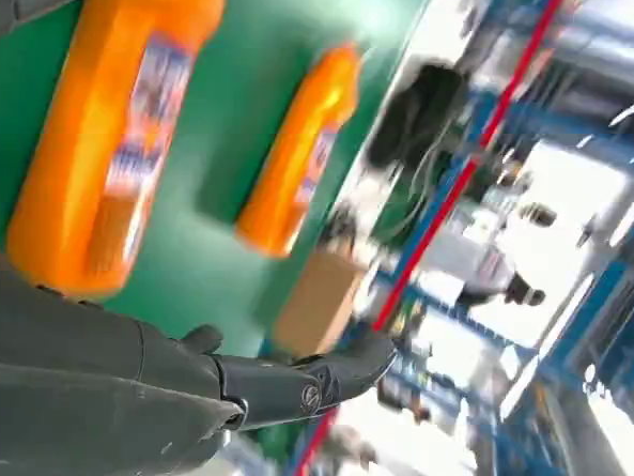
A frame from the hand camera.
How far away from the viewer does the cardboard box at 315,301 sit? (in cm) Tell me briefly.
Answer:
Close to 99.9cm.
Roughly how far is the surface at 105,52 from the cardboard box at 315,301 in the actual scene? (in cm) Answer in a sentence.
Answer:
They're about 78.1cm apart.
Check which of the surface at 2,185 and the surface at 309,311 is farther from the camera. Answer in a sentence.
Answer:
I'd go with the surface at 309,311.
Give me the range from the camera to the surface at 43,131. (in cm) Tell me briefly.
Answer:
28.1cm or so.
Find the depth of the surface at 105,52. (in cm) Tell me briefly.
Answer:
About 26.8cm.
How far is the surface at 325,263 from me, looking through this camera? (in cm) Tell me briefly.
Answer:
About 100.3cm.
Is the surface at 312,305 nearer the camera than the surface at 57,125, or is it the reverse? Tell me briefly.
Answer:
Looks like the surface at 57,125.
